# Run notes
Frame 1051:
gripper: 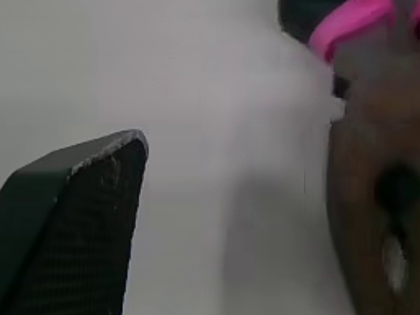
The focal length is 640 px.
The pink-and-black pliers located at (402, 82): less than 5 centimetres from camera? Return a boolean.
False
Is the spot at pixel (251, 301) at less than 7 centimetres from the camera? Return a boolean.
False
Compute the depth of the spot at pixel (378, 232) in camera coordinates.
Approx. 11.0 centimetres
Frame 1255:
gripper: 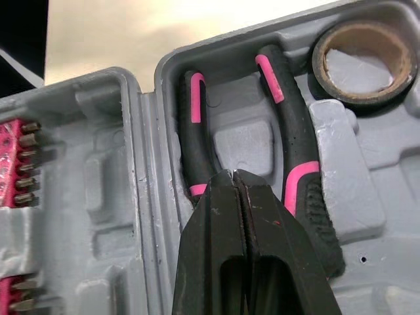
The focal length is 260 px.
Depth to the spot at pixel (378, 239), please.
Approx. 9.1 centimetres
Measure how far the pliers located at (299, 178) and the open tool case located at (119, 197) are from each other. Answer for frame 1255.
Approx. 7.5 centimetres
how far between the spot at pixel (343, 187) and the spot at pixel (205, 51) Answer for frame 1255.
Approx. 8.3 centimetres
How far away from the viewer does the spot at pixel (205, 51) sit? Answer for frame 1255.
Approx. 11.9 centimetres
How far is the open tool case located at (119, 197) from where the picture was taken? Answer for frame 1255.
Approx. 11.2 centimetres
